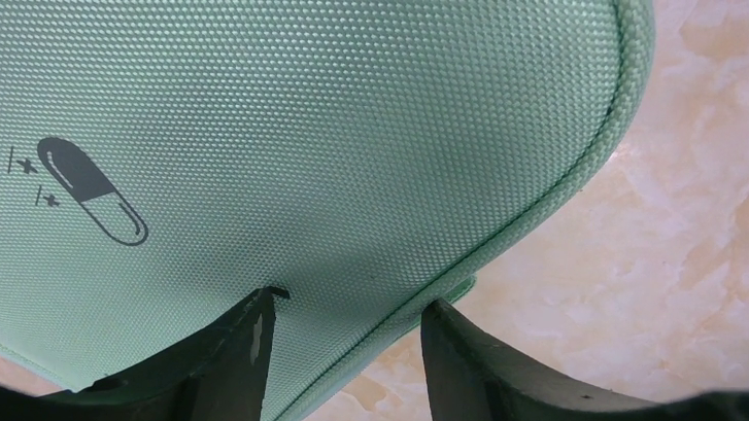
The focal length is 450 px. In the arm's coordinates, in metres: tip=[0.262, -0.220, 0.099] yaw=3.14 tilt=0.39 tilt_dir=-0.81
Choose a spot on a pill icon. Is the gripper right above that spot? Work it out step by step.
Pill icon: at (68, 164)
Where the gripper would land: (344, 303)
Error right in the picture ≈ -0.084 m
Error up in the picture ≈ 0.046 m
Picture right, in the arm's axes = (cos(yaw), sin(yaw)) = (cos(3.14), sin(3.14)) = (-1.000, 0.002)
Picture up, in the arm's axes = (-sin(yaw), cos(yaw)) = (-0.002, -1.000)
Move = error right × picture right + error up × picture up = -0.084 × (-1.000, 0.002) + 0.046 × (-0.002, -1.000) = (0.084, -0.046) m
Goal = tip + move = (0.262, -0.220) + (0.084, -0.046) = (0.346, -0.266) m
Distance to move = √(0.084² + (-0.046)²) = 0.096 m
Lined up (within 0.02 m)? 0.096 ≥ 0.02, so no
